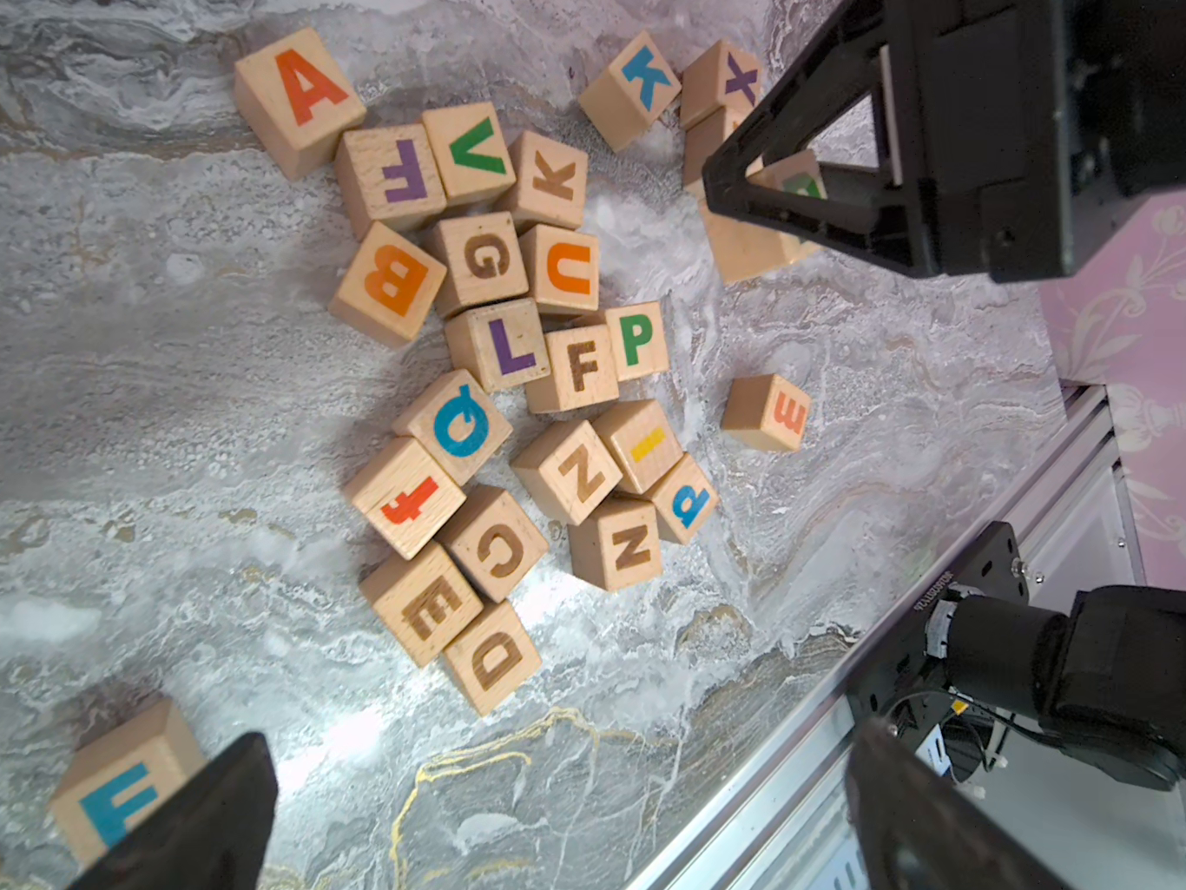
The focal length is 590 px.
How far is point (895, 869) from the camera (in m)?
0.08
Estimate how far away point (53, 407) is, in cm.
18.4
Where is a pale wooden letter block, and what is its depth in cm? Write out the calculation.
Location: (399, 492)
Edge pixels: (372, 459), (438, 529)
Span in the image = √((438 - 372)² + (529 - 459)²) = 96 px
Real span ≈ 3.3 cm
Distance from the camera = focal length × real span / span in the image = 590 × 3.3 / 96 = 20.3 cm
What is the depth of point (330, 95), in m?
0.20
